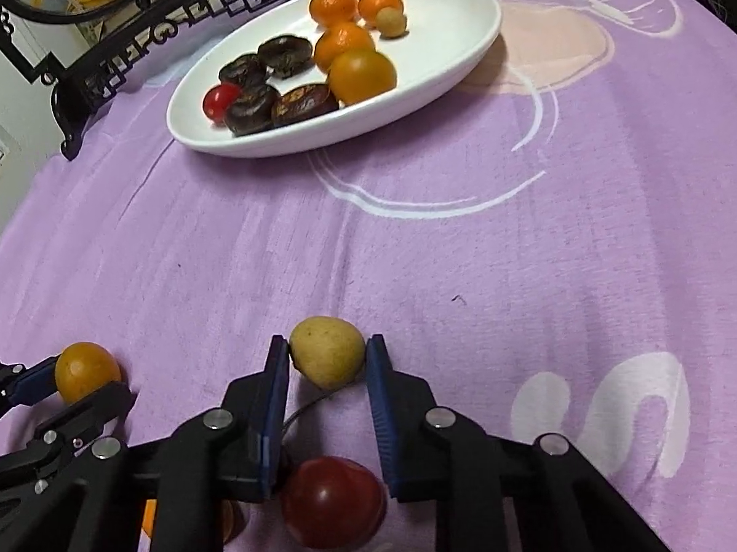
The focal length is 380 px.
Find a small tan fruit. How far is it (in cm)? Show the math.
Location: (326, 345)
Edge pixels: (297, 324), (356, 374)
Size in pixels = √((356 − 297)² + (374 − 324)²) = 77 px
Actual size ≈ 2.6 cm
Depth = focal length × actual size ÷ size in pixels = 380 × 2.6 ÷ 77 = 12.8 cm
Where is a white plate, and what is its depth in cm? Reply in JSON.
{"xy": [453, 18], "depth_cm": 23.8}
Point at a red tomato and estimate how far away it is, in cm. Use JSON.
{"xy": [220, 95], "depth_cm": 24.2}
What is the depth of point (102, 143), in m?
0.364
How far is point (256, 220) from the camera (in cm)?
20.0
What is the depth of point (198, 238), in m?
0.210
